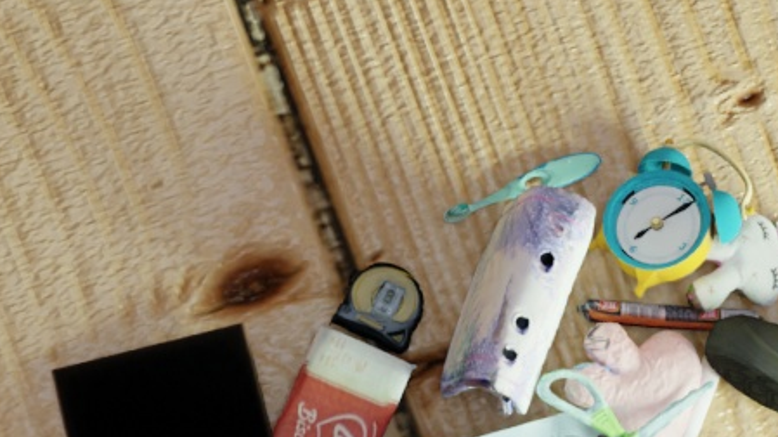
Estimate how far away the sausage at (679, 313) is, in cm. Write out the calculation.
Edges: (582, 303), (757, 316)
Physical size across the view ≈ 13.9 cm
Size in the image = √((757 − 582)² + (316 − 303)²) = 175 px
Focal length ≈ 1590 px
Depth = focal length × physical size ÷ size in the image = 1590 × 13.9 ÷ 175 = 126.3 cm
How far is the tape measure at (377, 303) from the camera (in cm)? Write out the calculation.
Edges: (402, 267), (365, 340)
Physical size across the view ≈ 6.2 cm
Size in the image = √((402 − 365)² + (340 − 267)²) = 82 px
Depth = focal length × physical size ÷ size in the image = 1590 × 6.2 ÷ 82 = 120.2 cm
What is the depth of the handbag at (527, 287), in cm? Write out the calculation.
Edges: (583, 195), (504, 412)
Physical size across the view ≈ 17.0 cm
Size in the image = √((583 − 504)² + (412 − 195)²) = 231 px
Depth = focal length × physical size ÷ size in the image = 1590 × 17.0 ÷ 231 = 117.0 cm
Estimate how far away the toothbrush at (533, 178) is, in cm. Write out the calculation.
Edges: (444, 214), (601, 163)
Physical size across the view ≈ 12.7 cm
Size in the image = √((601 − 444)² + (214 − 163)²) = 165 px
Depth = focal length × physical size ÷ size in the image = 1590 × 12.7 ÷ 165 = 122.4 cm
